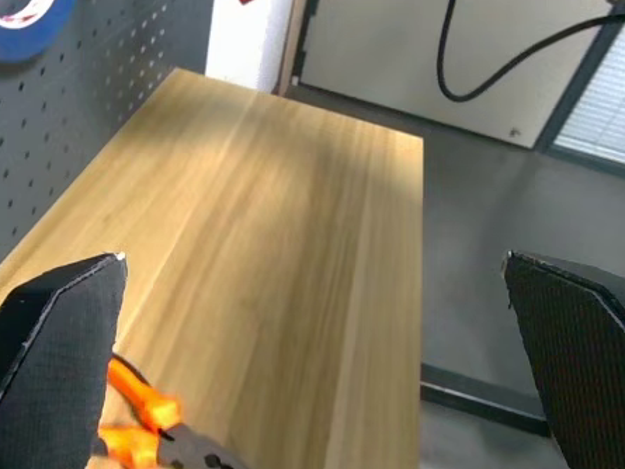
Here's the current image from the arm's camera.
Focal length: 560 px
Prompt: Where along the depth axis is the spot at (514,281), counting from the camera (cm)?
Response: 10.6 cm

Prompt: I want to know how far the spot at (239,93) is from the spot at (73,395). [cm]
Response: 56.1 cm

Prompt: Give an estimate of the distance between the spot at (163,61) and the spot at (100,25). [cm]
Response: 17.0 cm

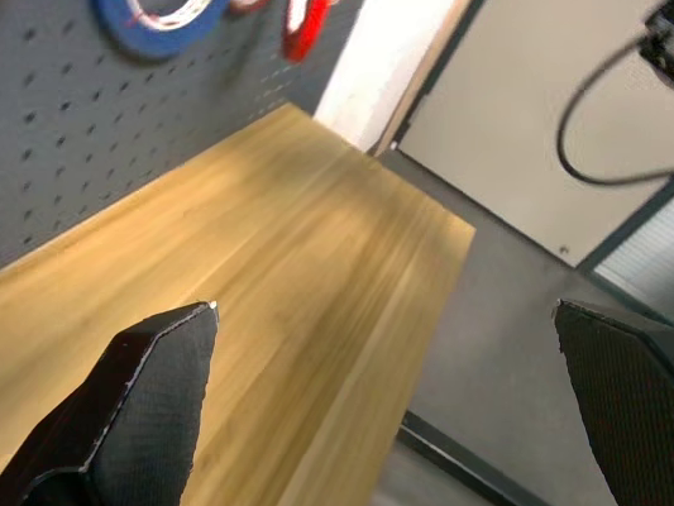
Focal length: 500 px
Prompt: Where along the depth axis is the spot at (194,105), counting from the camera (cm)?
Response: 42.6 cm

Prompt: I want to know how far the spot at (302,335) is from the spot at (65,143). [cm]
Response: 21.5 cm

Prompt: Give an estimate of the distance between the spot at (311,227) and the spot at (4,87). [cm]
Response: 29.2 cm

